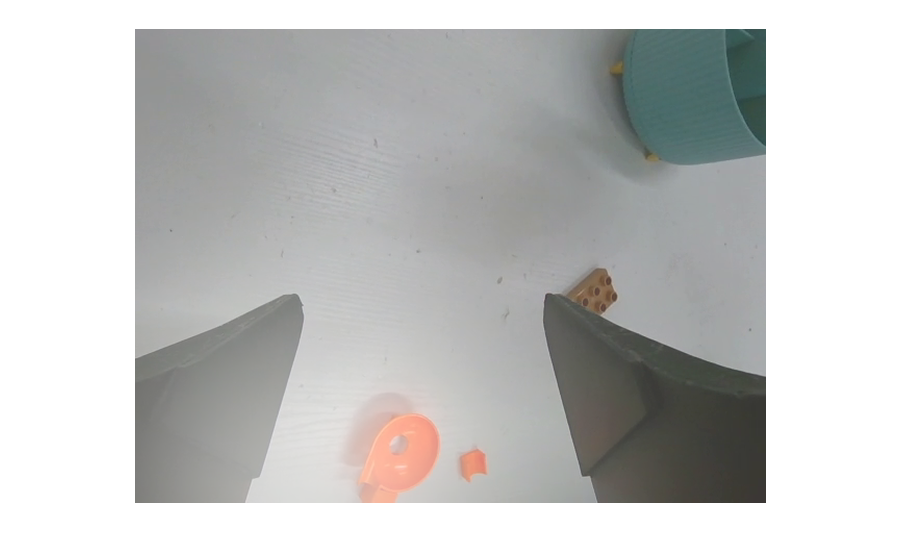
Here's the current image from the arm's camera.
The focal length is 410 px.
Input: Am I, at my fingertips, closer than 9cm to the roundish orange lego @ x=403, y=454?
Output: no
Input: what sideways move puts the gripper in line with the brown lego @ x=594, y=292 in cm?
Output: 13.9cm right
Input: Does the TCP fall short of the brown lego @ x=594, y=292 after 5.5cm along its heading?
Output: yes
